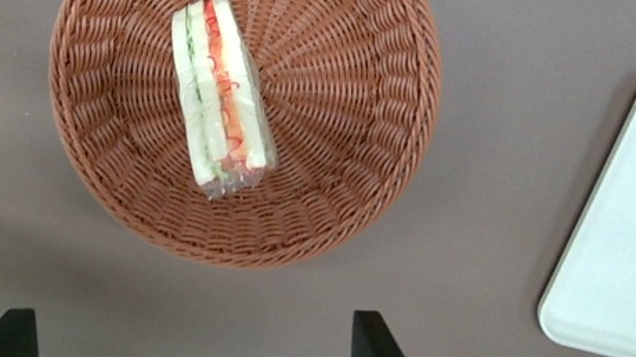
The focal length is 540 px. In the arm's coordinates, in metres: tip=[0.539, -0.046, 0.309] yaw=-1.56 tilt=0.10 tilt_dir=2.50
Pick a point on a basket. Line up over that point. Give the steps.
Basket: at (332, 10)
Where the gripper would land: (235, 157)
Gap right in the image ≈ 0.071 m
Gap up in the image ≈ 0.089 m
Image right, in the arm's axes = (cos(yaw), sin(yaw)) = (cos(-1.56), sin(-1.56)) = (0.011, -1.000)
Image up, in the arm's axes = (-sin(yaw), cos(yaw)) = (1.000, 0.011)
Move = gap right × image right + gap up × image up = 0.071 × (0.011, -1.000) + 0.089 × (1.000, 0.011) = (0.090, -0.070) m
New position = tip + move = (0.539, -0.046) + (0.090, -0.070) = (0.629, -0.116) m
Distance to move = √(0.090² + (-0.070)²) = 0.114 m
Lined up to begin with (within 0.02 m)? 0.114 ≥ 0.02, so no
